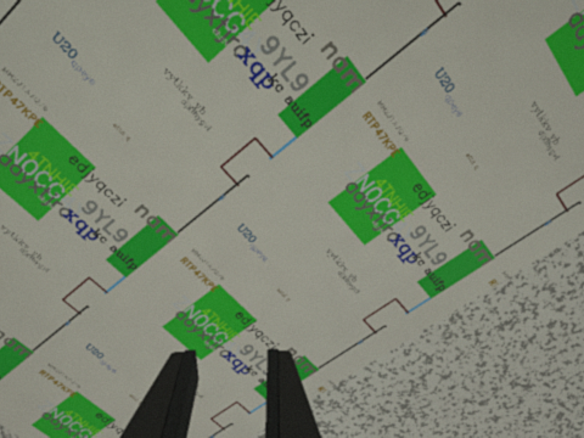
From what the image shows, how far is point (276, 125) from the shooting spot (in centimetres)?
16.1

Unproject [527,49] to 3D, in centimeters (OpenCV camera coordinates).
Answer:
(7.8, -5.6, 15.4)

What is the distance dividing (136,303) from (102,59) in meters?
0.097

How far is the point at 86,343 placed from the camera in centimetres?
19.7

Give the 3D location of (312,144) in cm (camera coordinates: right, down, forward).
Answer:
(0.7, -2.7, 16.4)

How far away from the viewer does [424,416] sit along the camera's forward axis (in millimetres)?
223

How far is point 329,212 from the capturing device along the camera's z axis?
0.175 meters

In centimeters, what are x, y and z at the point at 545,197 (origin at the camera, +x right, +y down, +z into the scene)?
(9.6, -0.8, 17.7)

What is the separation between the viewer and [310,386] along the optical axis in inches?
8.33

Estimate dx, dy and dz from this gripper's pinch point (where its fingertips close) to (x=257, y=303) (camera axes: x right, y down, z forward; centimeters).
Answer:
(-0.2, 0.4, 9.3)

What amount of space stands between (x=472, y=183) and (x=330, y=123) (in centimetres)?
5.9

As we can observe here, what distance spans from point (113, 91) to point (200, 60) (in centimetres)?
3.2

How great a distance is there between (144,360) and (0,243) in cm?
7.7

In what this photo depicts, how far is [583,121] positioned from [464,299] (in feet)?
0.265

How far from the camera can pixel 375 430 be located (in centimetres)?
22.5

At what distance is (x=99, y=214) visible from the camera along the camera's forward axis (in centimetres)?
17.2

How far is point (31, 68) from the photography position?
149mm

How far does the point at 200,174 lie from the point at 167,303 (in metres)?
0.060

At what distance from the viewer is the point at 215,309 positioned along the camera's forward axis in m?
0.192
